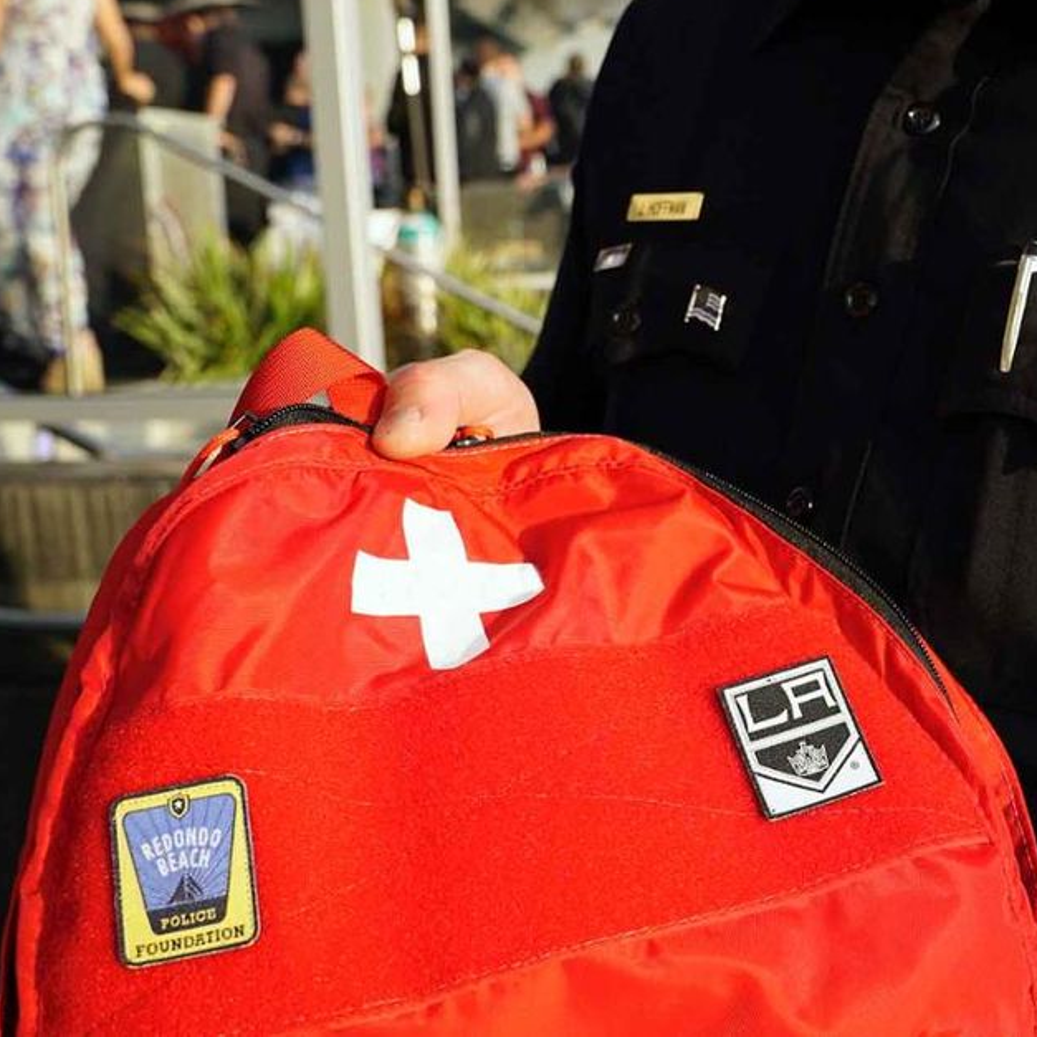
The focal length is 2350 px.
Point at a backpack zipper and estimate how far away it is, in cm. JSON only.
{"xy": [707, 480], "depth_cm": 81.2}
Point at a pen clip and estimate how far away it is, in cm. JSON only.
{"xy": [1021, 296], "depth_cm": 85.0}
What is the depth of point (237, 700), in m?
0.706
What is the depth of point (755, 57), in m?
0.972
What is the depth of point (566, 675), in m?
0.734
